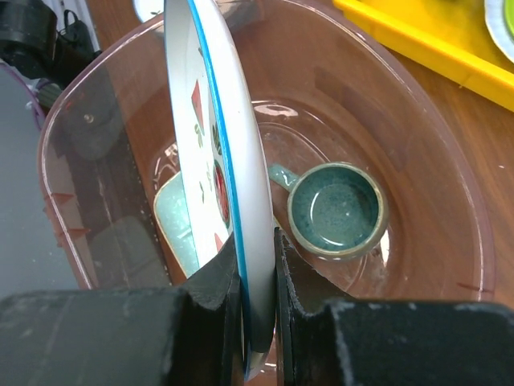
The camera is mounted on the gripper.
the teal mug broader than 5 cm
Yes or no?
Answer: Yes.
